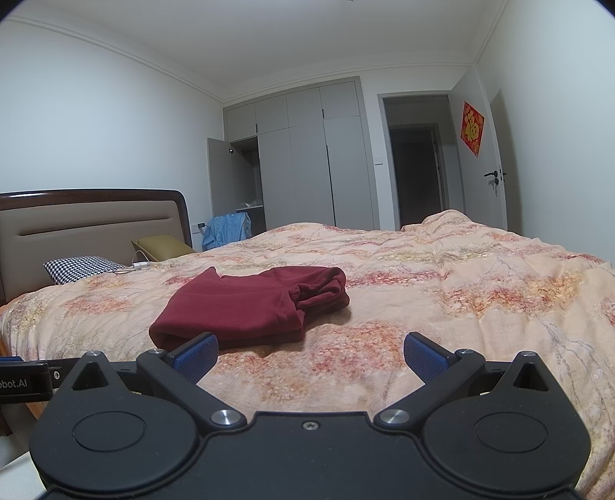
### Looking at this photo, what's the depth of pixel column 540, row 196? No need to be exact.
182 cm

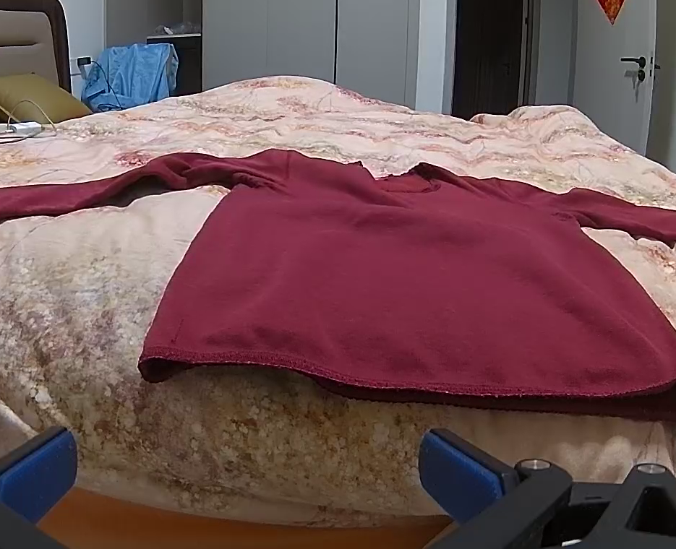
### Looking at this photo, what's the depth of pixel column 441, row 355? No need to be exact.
32 cm

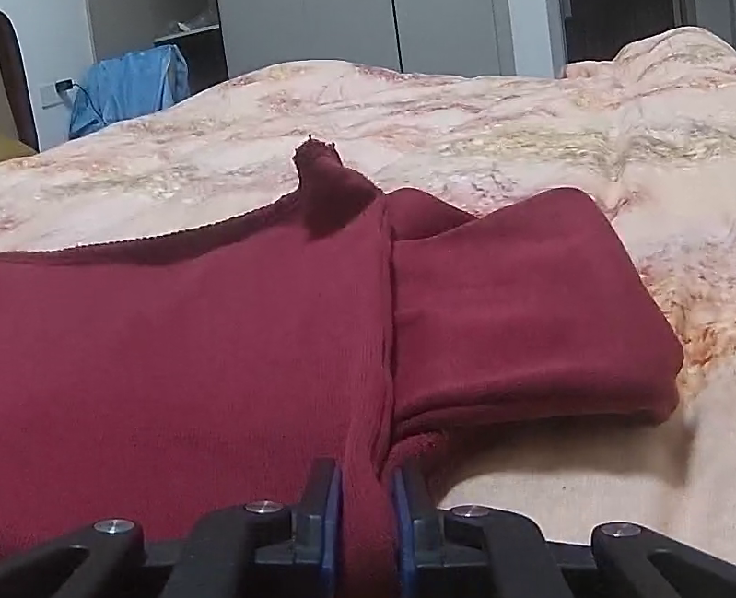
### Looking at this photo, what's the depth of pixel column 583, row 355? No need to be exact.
19 cm

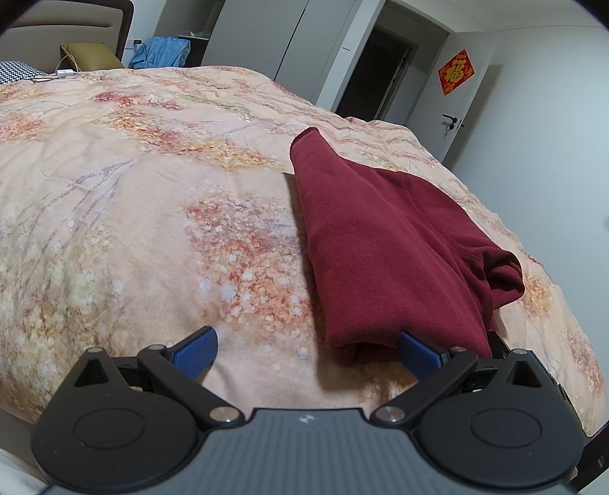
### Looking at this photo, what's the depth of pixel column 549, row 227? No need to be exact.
131 cm

